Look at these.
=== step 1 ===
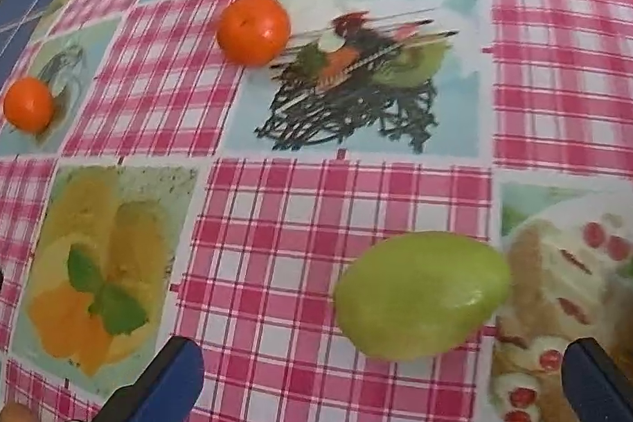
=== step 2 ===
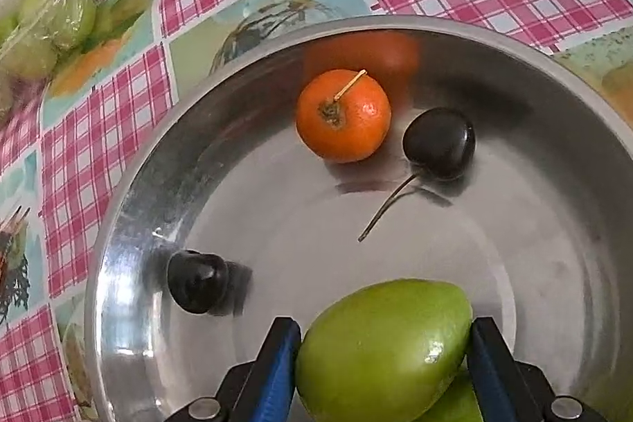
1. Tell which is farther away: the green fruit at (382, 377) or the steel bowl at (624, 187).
the steel bowl
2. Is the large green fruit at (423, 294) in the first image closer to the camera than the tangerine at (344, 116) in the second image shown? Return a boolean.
true
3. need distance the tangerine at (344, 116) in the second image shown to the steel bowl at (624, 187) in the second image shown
approx. 10.4cm
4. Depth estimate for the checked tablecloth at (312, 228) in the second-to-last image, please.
approx. 16.5cm
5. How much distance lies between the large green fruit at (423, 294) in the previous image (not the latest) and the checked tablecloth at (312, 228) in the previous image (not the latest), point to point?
approx. 6.3cm
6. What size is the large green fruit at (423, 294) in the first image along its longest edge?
approx. 5.4cm
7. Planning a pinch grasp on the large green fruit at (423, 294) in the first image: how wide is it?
approx. 3.7cm
